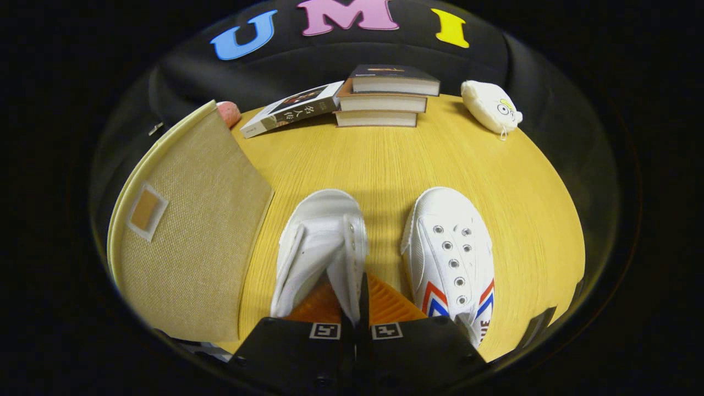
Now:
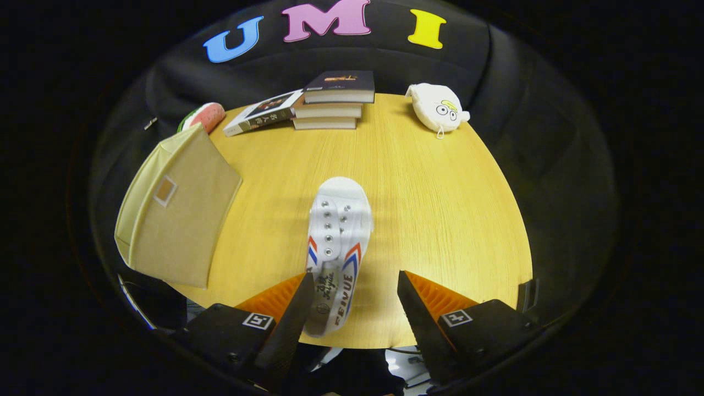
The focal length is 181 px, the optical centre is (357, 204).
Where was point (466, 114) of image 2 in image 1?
[520, 115]
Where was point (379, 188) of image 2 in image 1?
[474, 200]
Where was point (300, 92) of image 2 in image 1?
[338, 83]
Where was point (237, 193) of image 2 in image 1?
[268, 210]
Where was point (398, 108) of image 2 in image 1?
[447, 107]
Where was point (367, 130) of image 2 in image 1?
[428, 128]
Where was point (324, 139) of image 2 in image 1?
[382, 138]
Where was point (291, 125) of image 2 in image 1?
[332, 121]
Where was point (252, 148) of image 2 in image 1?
[282, 150]
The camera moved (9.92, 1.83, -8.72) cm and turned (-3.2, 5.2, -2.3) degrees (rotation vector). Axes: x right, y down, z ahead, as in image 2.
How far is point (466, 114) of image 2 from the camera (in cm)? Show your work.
Match in image 1: (520, 115)
Lens distortion: too large to triangulate
Estimated depth ≈ 36.2 cm
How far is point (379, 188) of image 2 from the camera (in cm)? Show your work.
Match in image 1: (474, 200)
Lens distortion: too large to triangulate
Estimated depth ≈ 30.5 cm
